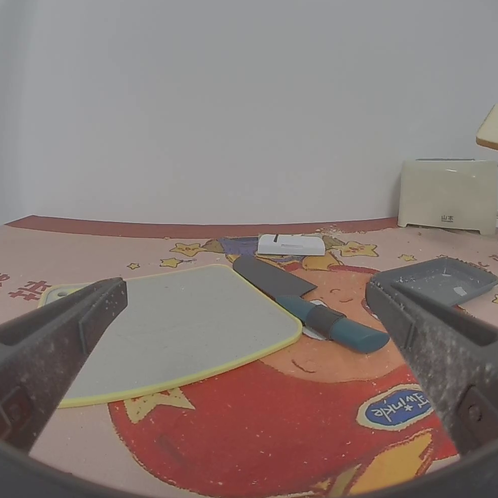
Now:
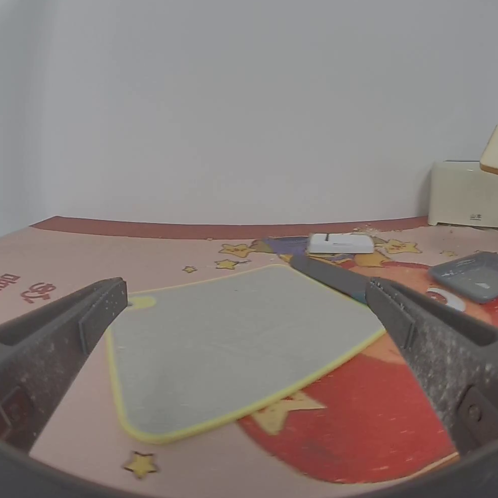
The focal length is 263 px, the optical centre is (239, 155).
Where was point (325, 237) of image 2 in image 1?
[274, 238]
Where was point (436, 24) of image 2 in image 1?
[411, 19]
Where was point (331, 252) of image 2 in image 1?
[280, 253]
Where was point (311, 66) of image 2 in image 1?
[275, 65]
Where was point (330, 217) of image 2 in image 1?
[298, 217]
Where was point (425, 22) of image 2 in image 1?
[398, 17]
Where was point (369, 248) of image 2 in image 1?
[321, 250]
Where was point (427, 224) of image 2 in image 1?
[396, 225]
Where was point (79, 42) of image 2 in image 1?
[53, 48]
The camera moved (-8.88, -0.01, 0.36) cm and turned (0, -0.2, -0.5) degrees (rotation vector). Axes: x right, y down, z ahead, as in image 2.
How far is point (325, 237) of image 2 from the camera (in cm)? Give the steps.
Same point in image 1: (274, 238)
Lens distortion: too large to triangulate
Depth: about 43.7 cm
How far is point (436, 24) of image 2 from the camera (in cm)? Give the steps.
Same point in image 1: (411, 19)
Lens distortion: too large to triangulate
Depth: about 64.0 cm
